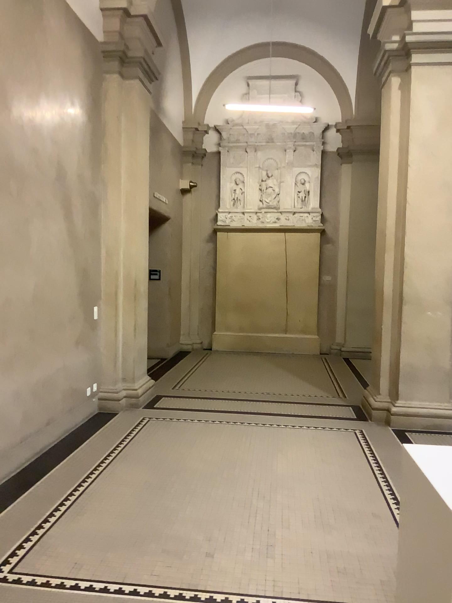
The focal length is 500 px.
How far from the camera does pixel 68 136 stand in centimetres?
498

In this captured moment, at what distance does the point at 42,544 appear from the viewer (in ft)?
9.70

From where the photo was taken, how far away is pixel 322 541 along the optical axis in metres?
3.04

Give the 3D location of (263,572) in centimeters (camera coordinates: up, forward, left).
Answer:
(-152, 273, -21)

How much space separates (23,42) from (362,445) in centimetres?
459

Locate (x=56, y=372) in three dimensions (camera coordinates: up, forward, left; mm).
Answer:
(-743, 4809, 1621)

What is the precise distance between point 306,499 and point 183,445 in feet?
4.58

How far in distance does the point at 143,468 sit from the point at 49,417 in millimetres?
1200

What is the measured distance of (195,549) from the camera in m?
2.94

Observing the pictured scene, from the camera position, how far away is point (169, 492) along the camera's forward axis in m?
3.64

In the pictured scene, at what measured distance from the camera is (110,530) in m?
3.11

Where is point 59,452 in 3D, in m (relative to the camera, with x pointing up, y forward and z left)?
(-1.37, 4.35, 1.45)

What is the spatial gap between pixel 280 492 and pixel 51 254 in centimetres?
287

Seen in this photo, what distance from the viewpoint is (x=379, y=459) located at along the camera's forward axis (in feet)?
14.3

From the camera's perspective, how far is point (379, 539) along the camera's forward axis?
122 inches

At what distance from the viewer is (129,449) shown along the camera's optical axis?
445 centimetres
